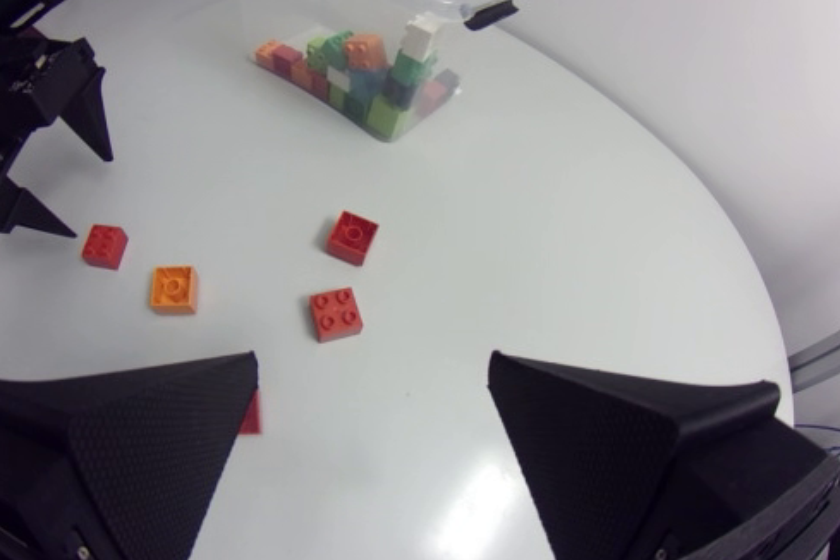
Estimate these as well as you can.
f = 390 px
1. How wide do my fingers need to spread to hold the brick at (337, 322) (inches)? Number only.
1.3
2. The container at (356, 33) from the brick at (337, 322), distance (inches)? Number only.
9.7
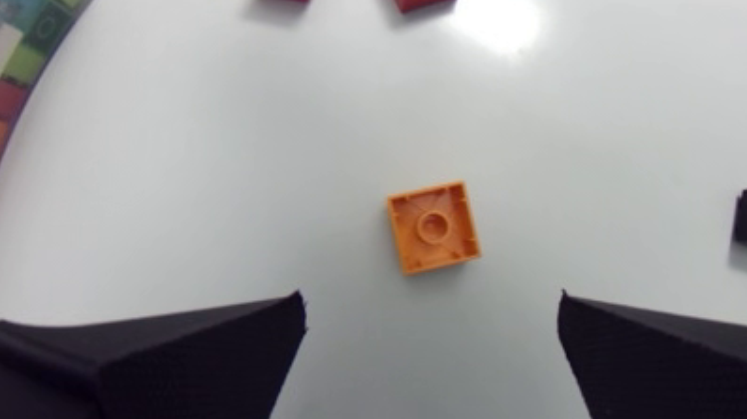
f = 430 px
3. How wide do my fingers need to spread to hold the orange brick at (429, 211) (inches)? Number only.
1.3
